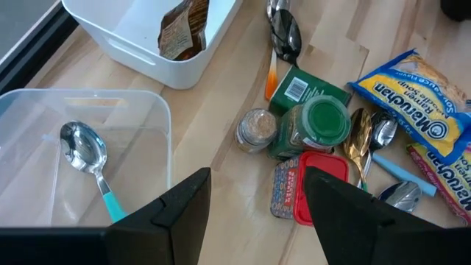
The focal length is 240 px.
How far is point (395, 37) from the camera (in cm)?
37.0
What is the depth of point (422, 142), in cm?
28.3
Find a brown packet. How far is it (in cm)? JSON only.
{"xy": [182, 37], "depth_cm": 24.0}
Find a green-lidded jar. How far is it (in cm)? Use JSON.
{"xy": [322, 118], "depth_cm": 19.8}
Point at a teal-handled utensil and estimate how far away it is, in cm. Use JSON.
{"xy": [84, 146], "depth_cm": 24.0}
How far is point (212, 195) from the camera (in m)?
0.272
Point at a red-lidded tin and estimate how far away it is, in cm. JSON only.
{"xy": [329, 163], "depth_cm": 21.6}
